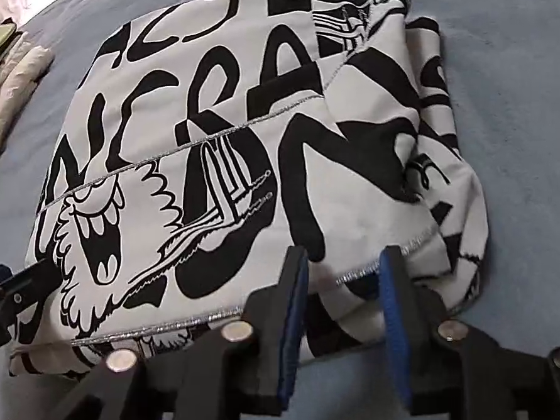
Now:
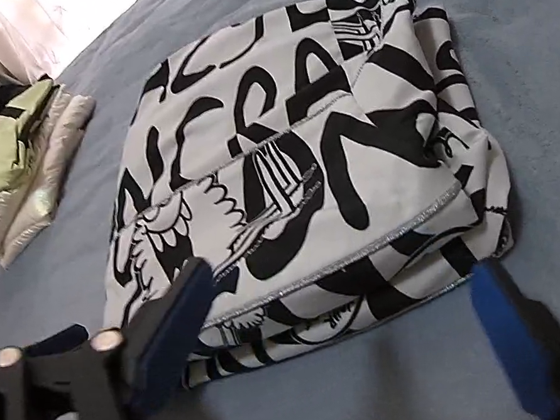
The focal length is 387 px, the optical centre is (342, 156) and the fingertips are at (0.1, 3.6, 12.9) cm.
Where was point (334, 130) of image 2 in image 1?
[297, 135]
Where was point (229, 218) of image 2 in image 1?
[164, 215]
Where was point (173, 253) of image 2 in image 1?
[99, 243]
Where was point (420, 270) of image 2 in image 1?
[372, 314]
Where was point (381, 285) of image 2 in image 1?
[328, 325]
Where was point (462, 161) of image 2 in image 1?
[440, 197]
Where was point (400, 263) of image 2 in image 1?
[352, 305]
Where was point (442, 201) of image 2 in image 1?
[414, 244]
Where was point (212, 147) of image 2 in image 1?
[158, 129]
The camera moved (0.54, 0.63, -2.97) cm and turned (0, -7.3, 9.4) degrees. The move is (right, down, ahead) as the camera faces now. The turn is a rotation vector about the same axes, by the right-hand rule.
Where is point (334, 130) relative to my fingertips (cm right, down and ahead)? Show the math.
Same point in image 1: (297, 135)
Lens distortion: small
With the camera's turn undone = (297, 135) rotated by (0, 7.3, -9.4) degrees = (343, 139)
Parallax in x = 343 − 334 = 9 px, too small to triangulate
Estimated depth ≈ 22.3 cm
Right of the camera = (x − centre x) × depth ÷ focal length = (334 − 342) × 22.3 ÷ 387 = -0.5 cm
Down from the camera = (y − centre y) × depth ÷ focal length = (130 − 156) × 22.3 ÷ 387 = -1.5 cm
From the fingertips = (right, down, depth) − fingertips = (-0.5, -1.5, 22.3) − (0.1, 3.6, 12.9) = (-0.6, -5.1, 9.4) cm
Would closing now pinch that exact spot? no
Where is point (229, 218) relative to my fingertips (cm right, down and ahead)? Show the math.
Same point in image 1: (164, 215)
Lens distortion: too large to triangulate
Estimated depth ≈ 22.9 cm
Right of the camera ≈ -7.0 cm
Down from the camera ≈ 3.8 cm
From the fingertips = (right, down, depth) − fingertips = (-7.0, 3.8, 22.9) − (0.1, 3.6, 12.9) = (-7.1, 0.2, 10.0) cm
Would closing now pinch that exact spot? no
